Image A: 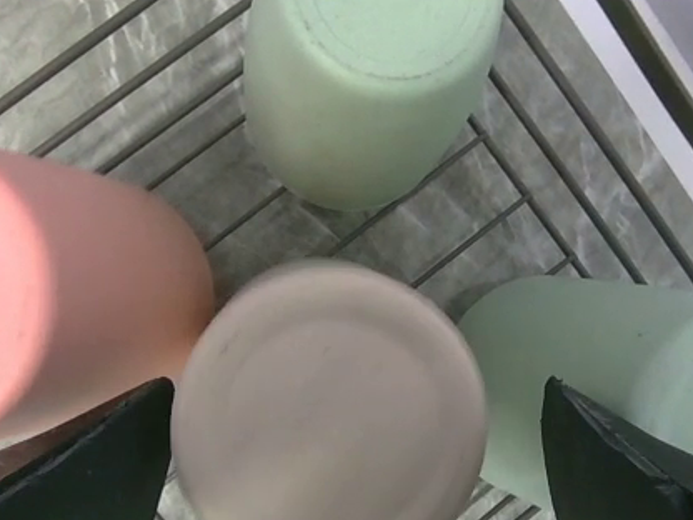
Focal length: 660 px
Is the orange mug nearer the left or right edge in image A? left
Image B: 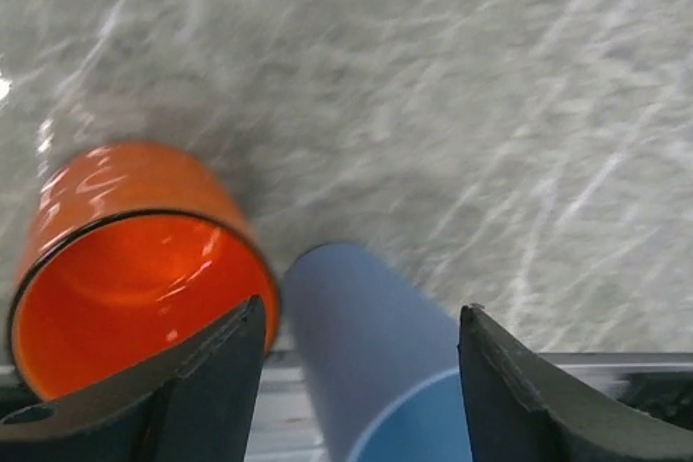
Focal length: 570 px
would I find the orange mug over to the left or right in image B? left
